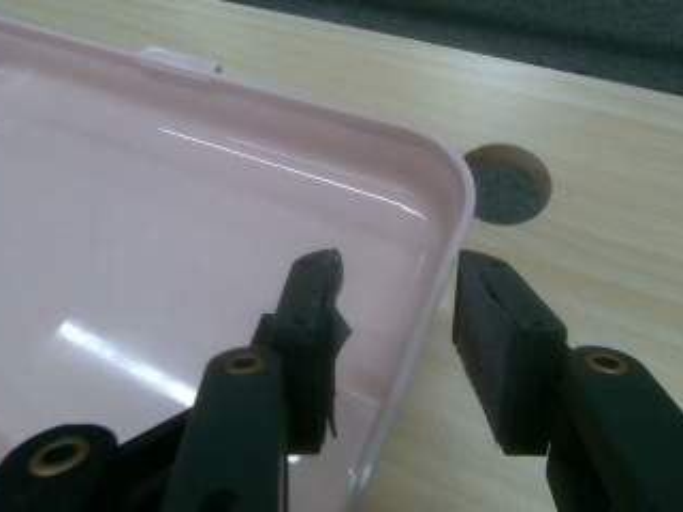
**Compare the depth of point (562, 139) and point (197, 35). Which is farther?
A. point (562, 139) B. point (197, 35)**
B.

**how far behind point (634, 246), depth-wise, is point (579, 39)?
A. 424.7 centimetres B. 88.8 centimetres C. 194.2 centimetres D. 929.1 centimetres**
B.

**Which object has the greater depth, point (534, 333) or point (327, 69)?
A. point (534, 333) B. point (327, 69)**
B.

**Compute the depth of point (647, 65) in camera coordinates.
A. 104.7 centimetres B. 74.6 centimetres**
A.

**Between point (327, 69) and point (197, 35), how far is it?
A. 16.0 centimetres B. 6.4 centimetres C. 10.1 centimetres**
C.

